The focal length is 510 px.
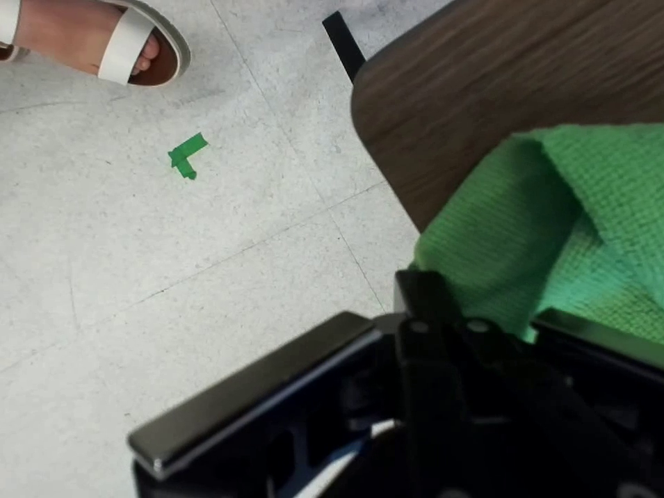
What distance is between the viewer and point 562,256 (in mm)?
151

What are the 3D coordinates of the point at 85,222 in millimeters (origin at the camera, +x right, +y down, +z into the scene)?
(-472, -51, 984)

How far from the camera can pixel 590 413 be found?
88 mm

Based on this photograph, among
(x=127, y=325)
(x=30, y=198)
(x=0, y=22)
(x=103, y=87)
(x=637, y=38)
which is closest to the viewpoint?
(x=637, y=38)

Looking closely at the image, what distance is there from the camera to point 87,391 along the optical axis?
1139mm

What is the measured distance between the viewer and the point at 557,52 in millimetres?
138

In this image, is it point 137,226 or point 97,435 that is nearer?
point 137,226

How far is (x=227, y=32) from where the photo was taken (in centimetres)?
82.4

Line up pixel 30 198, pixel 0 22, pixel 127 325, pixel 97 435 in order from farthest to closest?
1. pixel 97 435
2. pixel 127 325
3. pixel 30 198
4. pixel 0 22

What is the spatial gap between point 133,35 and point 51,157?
0.455m

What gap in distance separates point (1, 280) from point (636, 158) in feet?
3.868

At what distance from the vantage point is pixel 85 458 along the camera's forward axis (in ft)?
3.982

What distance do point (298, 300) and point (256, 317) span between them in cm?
9.7

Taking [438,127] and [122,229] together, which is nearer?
[438,127]

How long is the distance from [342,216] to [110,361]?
0.603m

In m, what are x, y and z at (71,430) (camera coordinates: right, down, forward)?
(-0.597, 0.417, 1.182)

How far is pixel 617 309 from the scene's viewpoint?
0.147 meters

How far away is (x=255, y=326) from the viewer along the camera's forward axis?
3.435 ft

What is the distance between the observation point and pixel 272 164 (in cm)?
91.1

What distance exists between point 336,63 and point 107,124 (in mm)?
418

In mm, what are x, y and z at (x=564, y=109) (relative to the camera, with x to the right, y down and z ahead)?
(65, -39, 143)

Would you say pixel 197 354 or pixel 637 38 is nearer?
pixel 637 38

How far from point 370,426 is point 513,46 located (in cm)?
10.7
